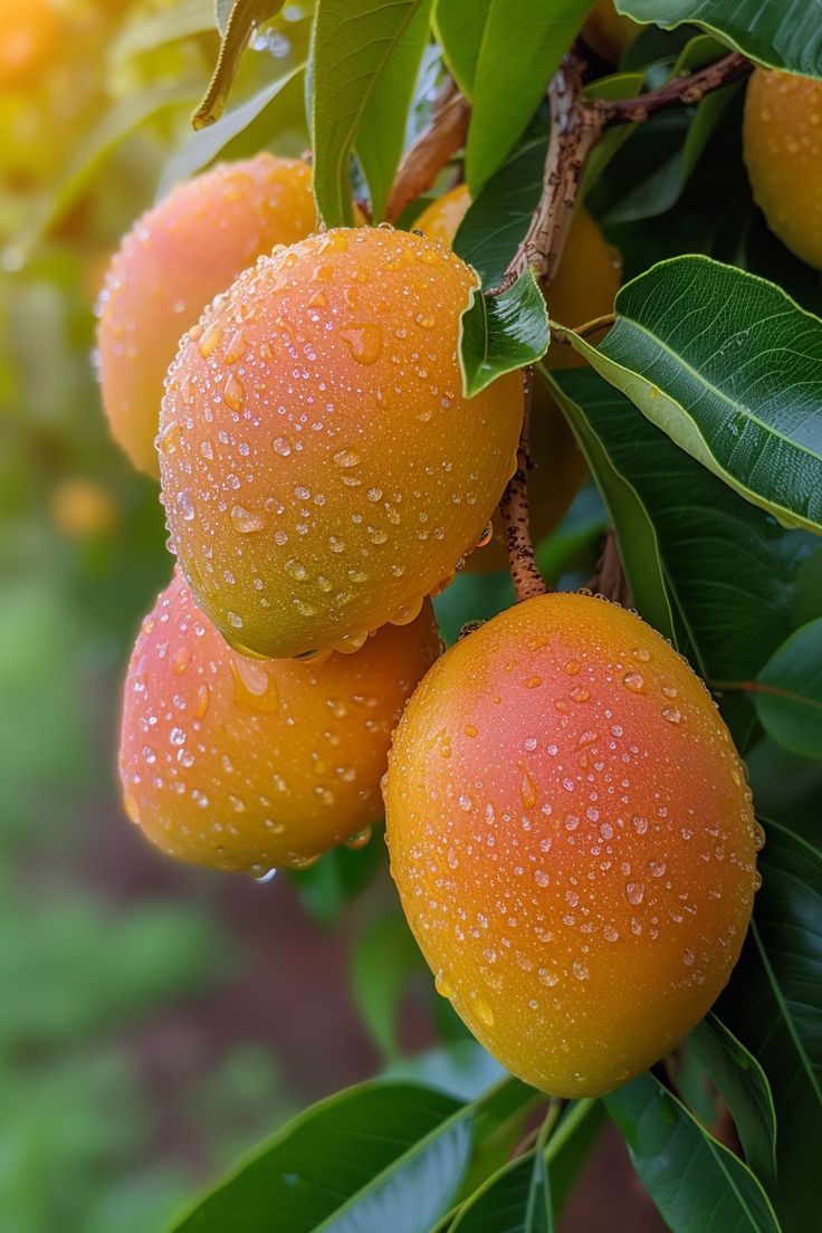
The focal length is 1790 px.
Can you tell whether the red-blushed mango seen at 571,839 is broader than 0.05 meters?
Yes
